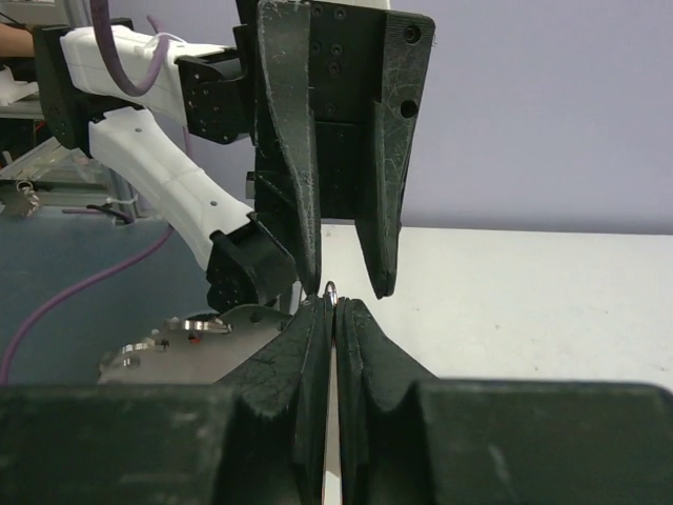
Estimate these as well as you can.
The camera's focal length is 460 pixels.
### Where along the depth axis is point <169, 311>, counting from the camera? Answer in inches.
Close to 22.0 inches.

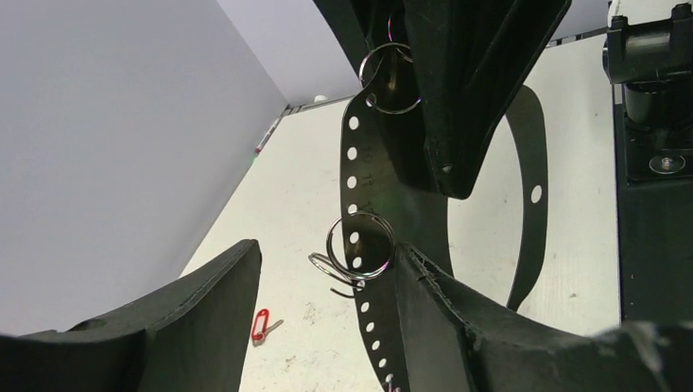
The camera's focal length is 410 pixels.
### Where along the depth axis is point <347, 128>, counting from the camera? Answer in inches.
Close to 5.1 inches.

